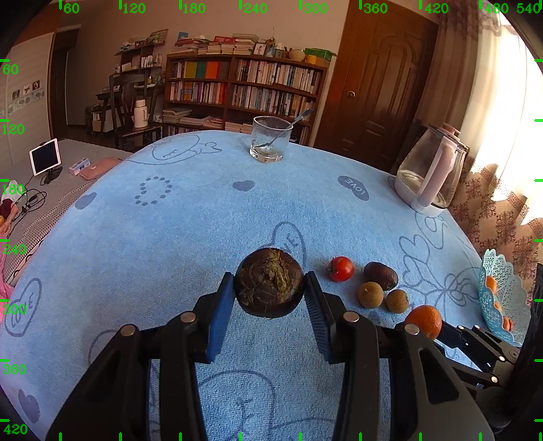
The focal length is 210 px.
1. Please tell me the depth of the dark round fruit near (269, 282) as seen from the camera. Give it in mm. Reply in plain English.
Roughly 106 mm.
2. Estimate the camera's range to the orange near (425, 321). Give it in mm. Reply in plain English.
It's 123 mm away.
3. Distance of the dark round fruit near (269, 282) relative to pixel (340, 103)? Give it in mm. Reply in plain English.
I'd say 1971 mm.
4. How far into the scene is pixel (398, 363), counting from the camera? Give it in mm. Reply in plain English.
Roughly 52 mm from the viewpoint.
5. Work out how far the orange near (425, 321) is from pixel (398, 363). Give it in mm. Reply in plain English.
About 112 mm apart.
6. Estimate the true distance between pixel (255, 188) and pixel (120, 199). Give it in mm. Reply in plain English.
roughly 192 mm
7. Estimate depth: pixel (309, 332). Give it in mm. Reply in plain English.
Roughly 160 mm.
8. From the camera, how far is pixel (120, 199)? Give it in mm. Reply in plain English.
About 222 mm from the camera.
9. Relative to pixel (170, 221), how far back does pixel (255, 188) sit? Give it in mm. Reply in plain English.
About 82 mm further away.
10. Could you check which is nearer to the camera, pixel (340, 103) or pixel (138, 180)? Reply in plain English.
The closer one is pixel (138, 180).
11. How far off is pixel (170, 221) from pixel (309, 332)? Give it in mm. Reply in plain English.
Roughly 185 mm.
